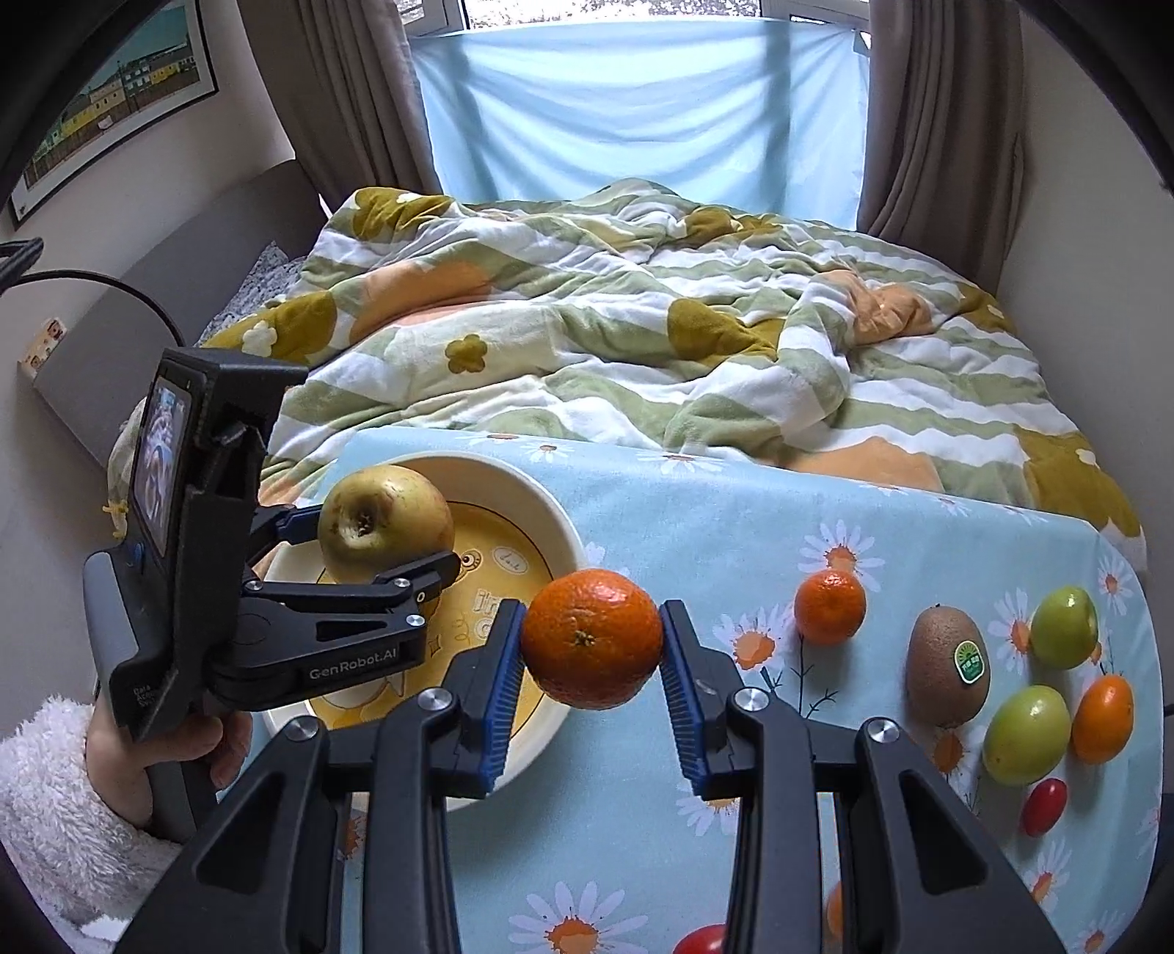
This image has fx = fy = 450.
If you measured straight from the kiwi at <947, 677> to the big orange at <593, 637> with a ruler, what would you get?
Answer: Roughly 18.3cm
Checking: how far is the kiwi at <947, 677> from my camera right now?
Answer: Roughly 14.9cm
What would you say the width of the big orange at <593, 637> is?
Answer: Roughly 3.4cm
